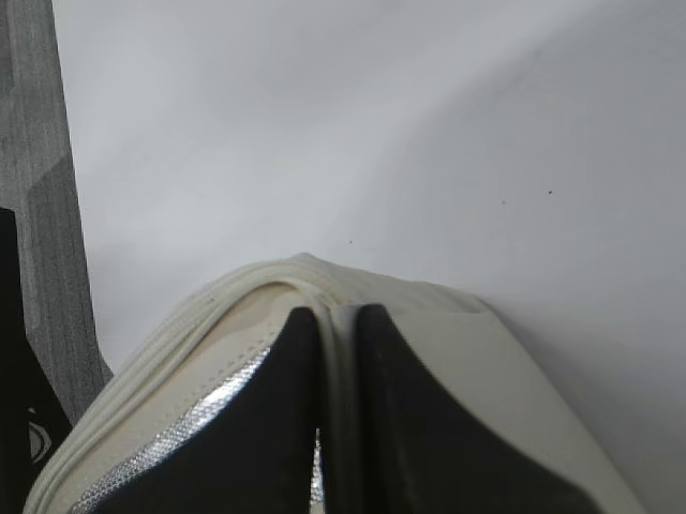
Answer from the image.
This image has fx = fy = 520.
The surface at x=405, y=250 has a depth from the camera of 26.8 cm.
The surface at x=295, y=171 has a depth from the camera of 32.1 cm.
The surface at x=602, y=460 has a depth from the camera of 20.2 cm.
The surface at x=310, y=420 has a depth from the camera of 8.7 cm.
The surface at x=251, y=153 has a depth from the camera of 34.5 cm.
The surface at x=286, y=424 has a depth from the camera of 7.4 cm.
